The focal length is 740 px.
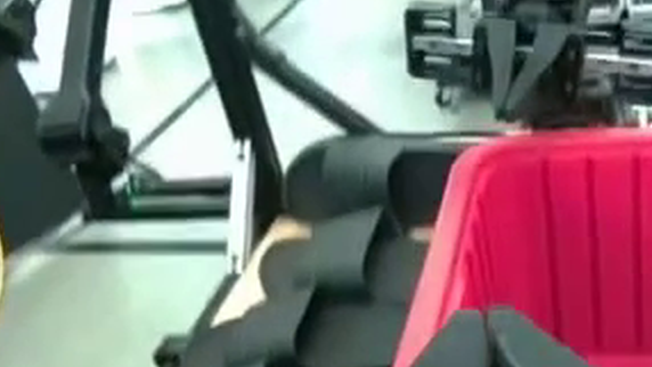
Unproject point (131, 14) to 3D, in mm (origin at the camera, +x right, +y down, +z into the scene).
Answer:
(-1134, -993, 4546)

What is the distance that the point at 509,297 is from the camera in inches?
21.76

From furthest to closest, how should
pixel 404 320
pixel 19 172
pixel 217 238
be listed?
pixel 19 172 > pixel 217 238 > pixel 404 320

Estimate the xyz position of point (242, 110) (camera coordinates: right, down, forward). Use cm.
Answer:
(-9.0, -8.0, 84.0)

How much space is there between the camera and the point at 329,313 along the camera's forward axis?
0.681m

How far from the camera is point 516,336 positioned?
0.295 ft

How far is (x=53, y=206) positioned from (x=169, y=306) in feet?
2.855

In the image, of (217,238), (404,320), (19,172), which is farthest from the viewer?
(19,172)

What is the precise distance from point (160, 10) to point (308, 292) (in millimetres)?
4133

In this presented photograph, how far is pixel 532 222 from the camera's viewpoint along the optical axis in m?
0.532

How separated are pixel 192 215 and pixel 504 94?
558mm

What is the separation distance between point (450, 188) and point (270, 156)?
418 mm

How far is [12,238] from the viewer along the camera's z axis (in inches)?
106.16

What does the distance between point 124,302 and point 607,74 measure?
2017mm

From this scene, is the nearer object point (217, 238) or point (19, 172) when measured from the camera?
point (217, 238)

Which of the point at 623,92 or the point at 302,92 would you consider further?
the point at 302,92

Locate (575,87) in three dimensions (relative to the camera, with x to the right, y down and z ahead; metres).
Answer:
(0.170, -0.065, 0.486)

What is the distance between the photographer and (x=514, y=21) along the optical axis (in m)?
0.499

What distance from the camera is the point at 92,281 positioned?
242.5 centimetres

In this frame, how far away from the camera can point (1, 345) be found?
2.237 meters

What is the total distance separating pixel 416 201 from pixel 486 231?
0.885 ft

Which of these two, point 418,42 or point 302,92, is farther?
point 302,92

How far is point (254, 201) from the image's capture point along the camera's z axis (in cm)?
88.6
